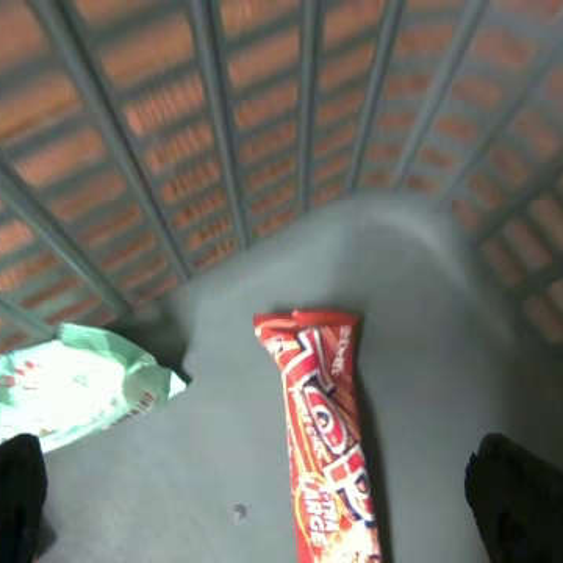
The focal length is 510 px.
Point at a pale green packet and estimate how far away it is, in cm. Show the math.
Location: (61, 388)
Opposite edges: (19, 350), (58, 446)
Size in pixels = sqrt((58 - 19)**2 + (446 - 350)**2) = 104 px
Physical size ~ 4.9 cm
Distance from the camera = focal length * physical size / size in pixels = 510 * 4.9 / 104 = 24.0 cm
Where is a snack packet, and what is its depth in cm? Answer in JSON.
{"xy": [308, 337], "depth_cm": 25.0}
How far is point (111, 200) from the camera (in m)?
0.18
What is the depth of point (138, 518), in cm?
25.1
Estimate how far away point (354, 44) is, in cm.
18.3
